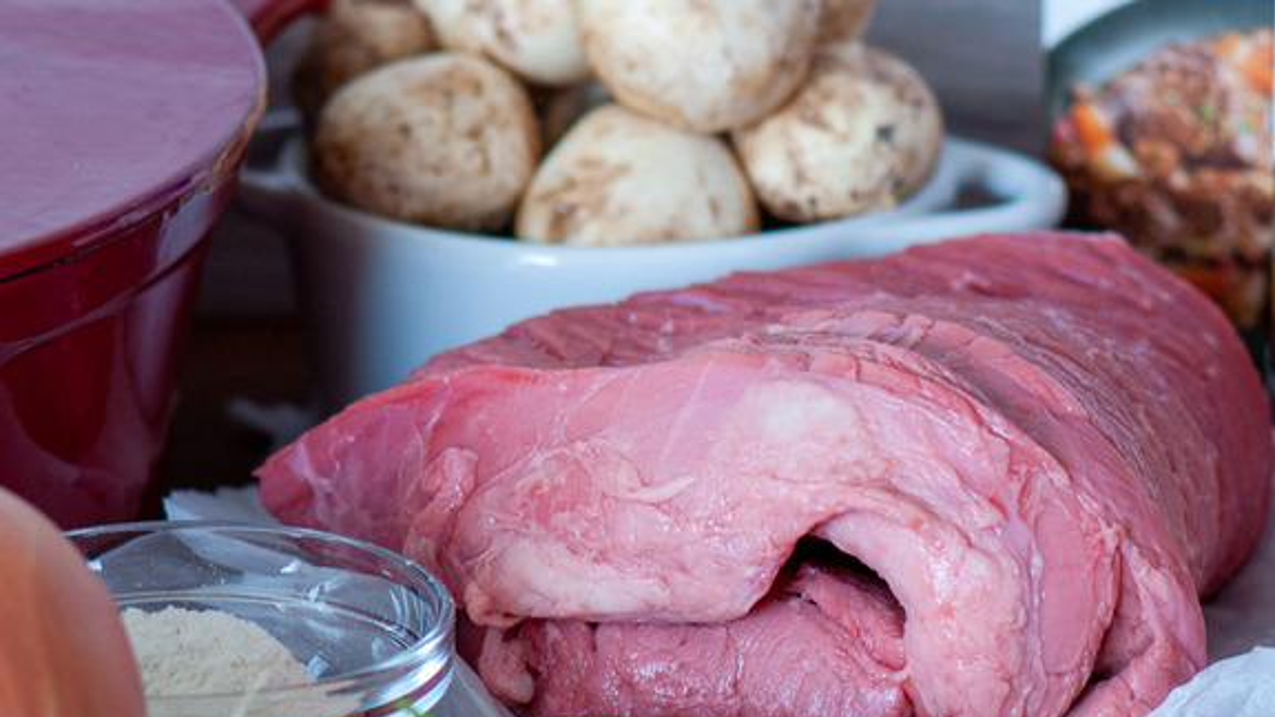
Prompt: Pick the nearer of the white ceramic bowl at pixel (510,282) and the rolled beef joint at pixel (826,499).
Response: The rolled beef joint

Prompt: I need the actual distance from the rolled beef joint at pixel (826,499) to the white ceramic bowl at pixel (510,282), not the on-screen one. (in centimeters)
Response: 20.1 centimeters

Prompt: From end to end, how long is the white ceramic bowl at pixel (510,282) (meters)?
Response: 0.208 meters

